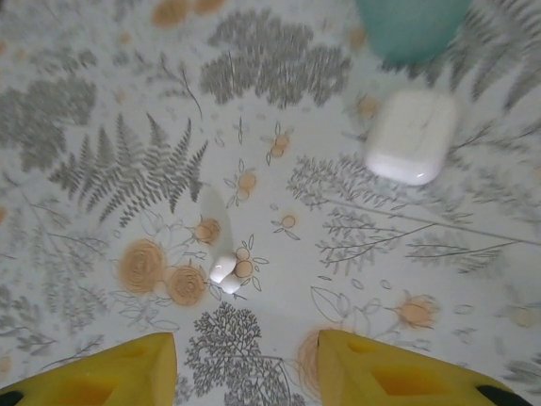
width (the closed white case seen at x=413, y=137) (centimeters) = 4.4
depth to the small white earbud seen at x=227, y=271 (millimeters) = 232
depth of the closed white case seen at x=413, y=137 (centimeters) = 20.7
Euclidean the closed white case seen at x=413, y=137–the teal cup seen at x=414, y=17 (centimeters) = 6.3
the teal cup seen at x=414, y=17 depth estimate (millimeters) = 195
